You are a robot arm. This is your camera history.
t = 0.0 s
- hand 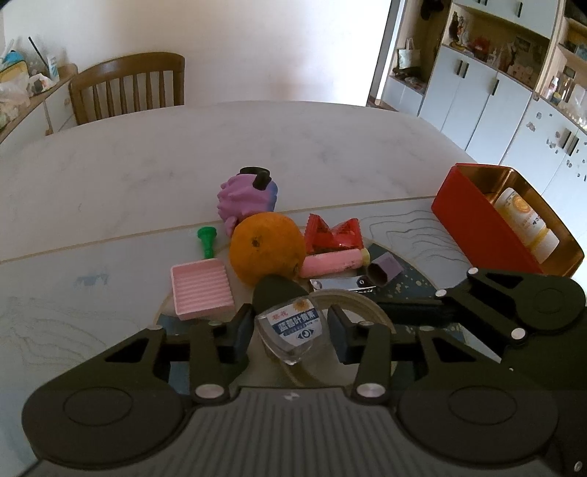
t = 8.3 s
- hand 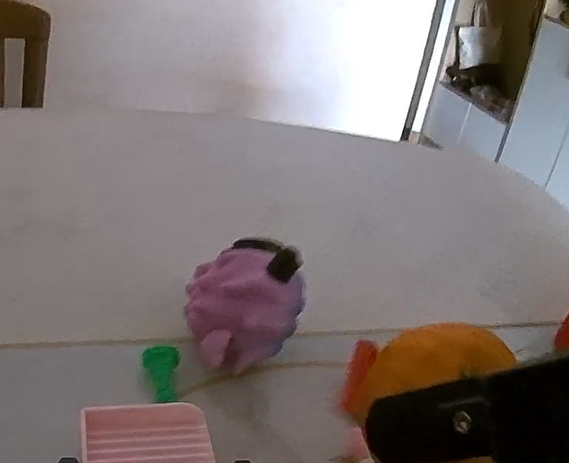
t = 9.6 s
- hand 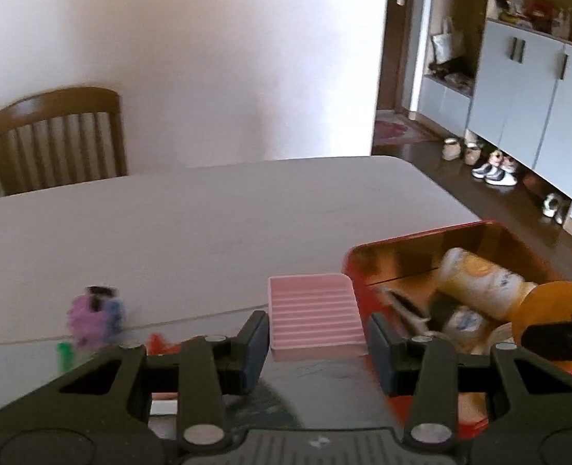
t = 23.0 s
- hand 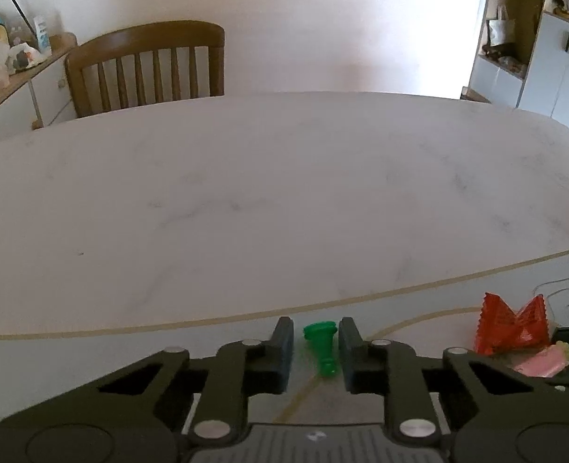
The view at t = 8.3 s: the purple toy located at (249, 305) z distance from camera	21.9 cm
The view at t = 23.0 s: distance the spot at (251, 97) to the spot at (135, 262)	25.6 cm
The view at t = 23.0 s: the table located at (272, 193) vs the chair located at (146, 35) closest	The table
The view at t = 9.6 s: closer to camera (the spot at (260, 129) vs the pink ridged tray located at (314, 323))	The pink ridged tray located at (314, 323)
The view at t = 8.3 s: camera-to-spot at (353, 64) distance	124.5 cm
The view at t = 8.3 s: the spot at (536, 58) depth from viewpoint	231.2 cm
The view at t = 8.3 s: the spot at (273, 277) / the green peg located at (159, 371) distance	5.9 cm
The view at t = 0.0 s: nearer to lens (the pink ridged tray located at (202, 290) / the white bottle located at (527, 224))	The pink ridged tray
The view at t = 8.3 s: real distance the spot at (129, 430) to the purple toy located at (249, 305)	7.5 cm
